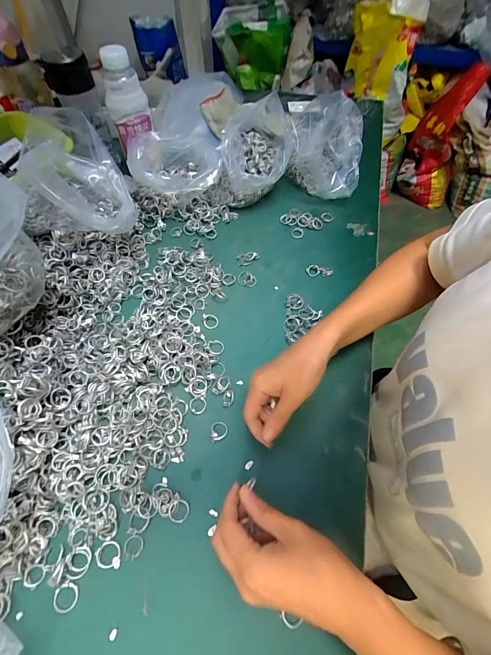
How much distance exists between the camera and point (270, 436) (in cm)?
32.5

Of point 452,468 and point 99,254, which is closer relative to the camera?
point 452,468

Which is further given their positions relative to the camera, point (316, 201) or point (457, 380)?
point (316, 201)

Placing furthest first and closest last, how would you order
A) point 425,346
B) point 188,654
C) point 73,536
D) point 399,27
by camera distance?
point 399,27, point 73,536, point 188,654, point 425,346

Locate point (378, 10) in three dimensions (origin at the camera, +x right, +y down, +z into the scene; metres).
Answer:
(0.502, -1.193, 1.197)

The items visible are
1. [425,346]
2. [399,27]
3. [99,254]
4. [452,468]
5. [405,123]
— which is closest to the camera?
[452,468]

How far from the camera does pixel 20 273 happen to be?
32.2cm

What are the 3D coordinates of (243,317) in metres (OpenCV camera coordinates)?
(-0.002, -0.014, 0.459)

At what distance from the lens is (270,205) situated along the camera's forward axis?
0.59 m

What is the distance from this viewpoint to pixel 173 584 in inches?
11.72

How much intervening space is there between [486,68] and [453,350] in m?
1.65

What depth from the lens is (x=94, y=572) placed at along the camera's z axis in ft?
0.99

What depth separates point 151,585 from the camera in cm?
29.6

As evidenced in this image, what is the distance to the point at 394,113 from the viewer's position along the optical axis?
1.36 meters

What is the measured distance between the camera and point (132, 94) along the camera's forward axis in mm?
521

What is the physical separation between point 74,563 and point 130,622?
74 millimetres

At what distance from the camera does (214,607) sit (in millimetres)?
292

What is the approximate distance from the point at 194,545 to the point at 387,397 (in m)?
0.24

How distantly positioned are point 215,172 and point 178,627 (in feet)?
1.93

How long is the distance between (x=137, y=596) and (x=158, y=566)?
1.09 inches

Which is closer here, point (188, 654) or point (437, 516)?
point (437, 516)

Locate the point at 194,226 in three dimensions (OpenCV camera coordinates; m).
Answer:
(-0.088, -0.175, 0.550)

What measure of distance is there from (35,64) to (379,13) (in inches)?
50.27
